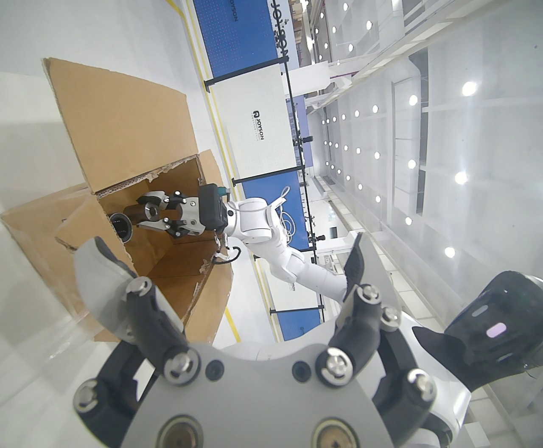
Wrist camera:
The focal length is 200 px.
What is the distance between point (157, 21) and the box at (126, 126), measured point to point?
A. 8298 mm B. 2471 mm C. 4529 mm D. 15206 mm

B

What is the distance between the camera and the box at (126, 126)?
A. 233 mm B. 457 mm

A

Camera distance of point (83, 368)?
A. 543 mm B. 1006 mm C. 1861 mm D. 294 mm

D

distance from camera to point (474, 180)?
A. 1565 mm B. 5794 mm C. 3745 mm D. 2421 mm

C

Camera distance of point (125, 163)?
A. 1629 mm B. 232 mm C. 850 mm D. 444 mm

B

How much more remote from the camera is point (216, 317) than point (101, 180)?
A. 228 mm B. 119 mm

A

Tell me how far into the scene point (204, 198) sits, measured from the camera.
A. 202 mm B. 125 mm C. 327 mm D. 529 mm

C

Determine the distance from point (125, 163) to point (204, 198).
A. 64 mm B. 225 mm C. 120 mm

C

